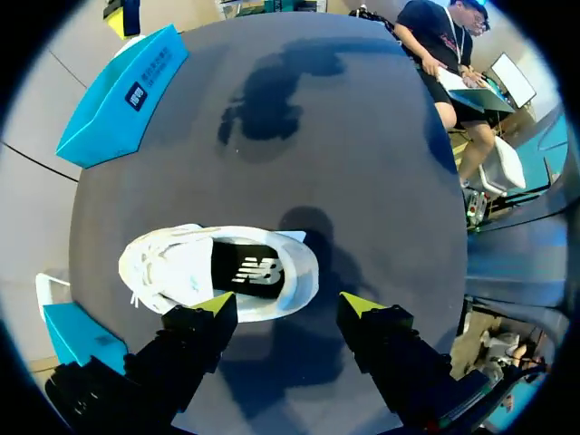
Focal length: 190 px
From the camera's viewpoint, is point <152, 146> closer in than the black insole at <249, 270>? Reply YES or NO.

NO

